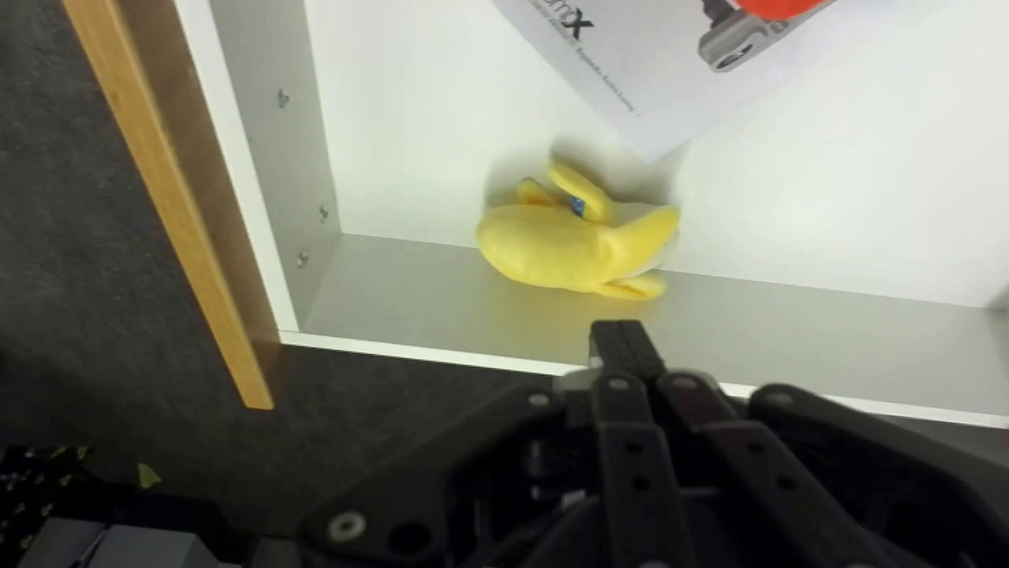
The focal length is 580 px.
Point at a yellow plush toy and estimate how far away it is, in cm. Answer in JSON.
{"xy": [552, 245], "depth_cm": 35.9}
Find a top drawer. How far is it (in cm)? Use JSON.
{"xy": [441, 355], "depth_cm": 36.6}
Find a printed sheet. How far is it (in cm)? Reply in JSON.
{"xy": [590, 55], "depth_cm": 30.8}
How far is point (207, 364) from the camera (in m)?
1.876
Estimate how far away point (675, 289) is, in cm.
40.4
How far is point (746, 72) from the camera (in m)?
0.304
